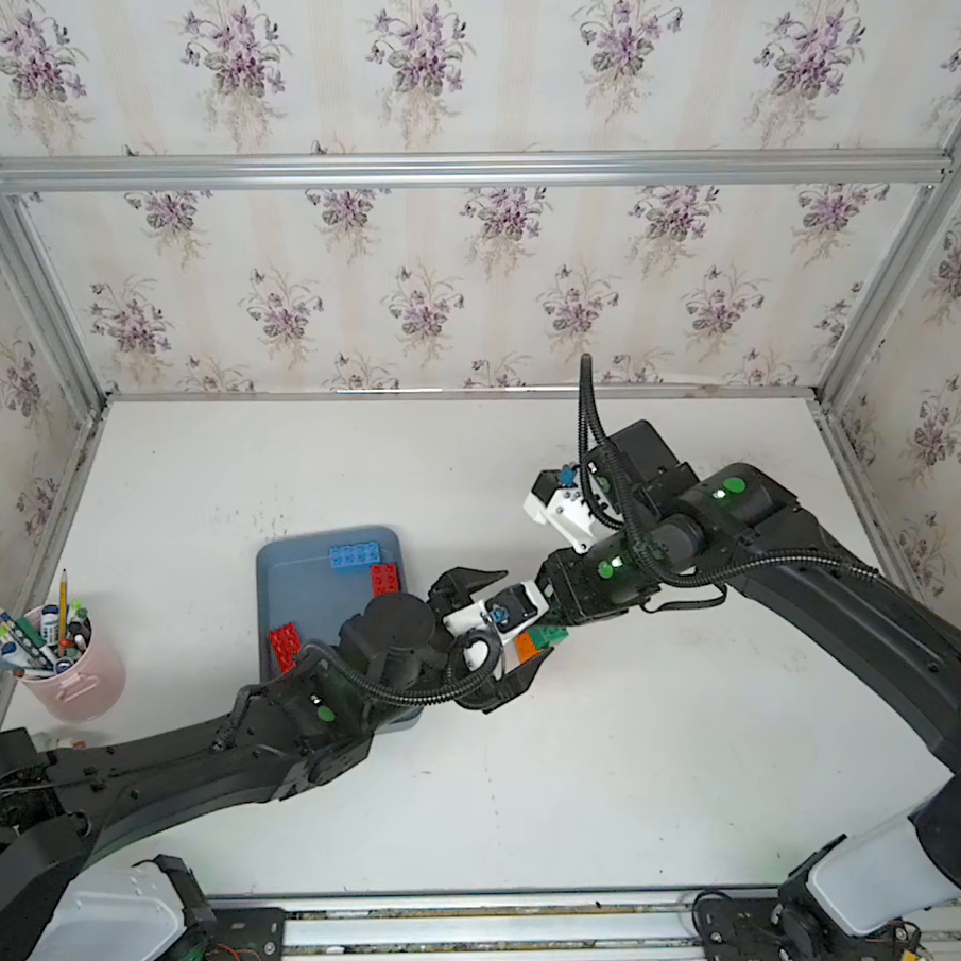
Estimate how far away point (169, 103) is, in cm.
92.7
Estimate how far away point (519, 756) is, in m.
0.873
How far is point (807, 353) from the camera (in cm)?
124.0
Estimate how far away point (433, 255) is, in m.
1.111
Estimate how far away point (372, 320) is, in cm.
118.3
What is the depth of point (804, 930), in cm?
65.7
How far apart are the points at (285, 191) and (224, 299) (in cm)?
20.3
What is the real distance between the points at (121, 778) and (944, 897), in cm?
54.6
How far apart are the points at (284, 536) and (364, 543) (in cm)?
12.1
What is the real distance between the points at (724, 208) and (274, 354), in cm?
69.4
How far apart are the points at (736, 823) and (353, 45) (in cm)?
96.2
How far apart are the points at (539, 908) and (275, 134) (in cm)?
93.2
